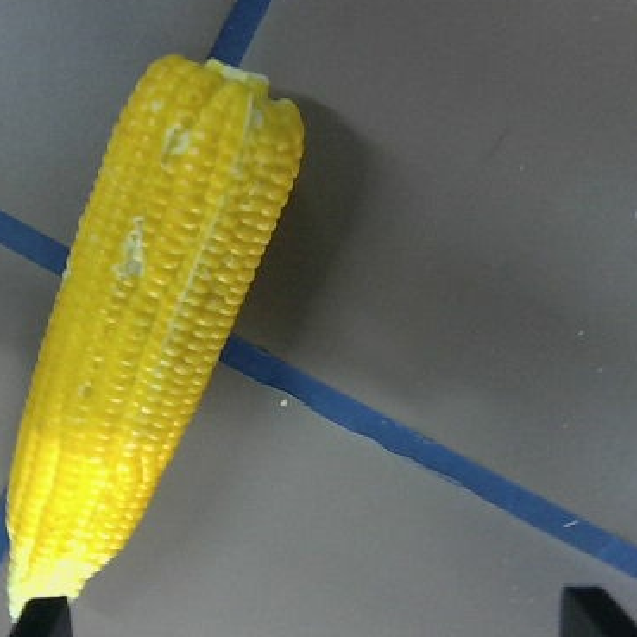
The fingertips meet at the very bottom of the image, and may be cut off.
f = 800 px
up/down move to align with the yellow corn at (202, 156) (tool frame) = Up: 9 cm.
remaining gripper advance to the yellow corn = 6 cm.
required lateral move for the yellow corn = Left.
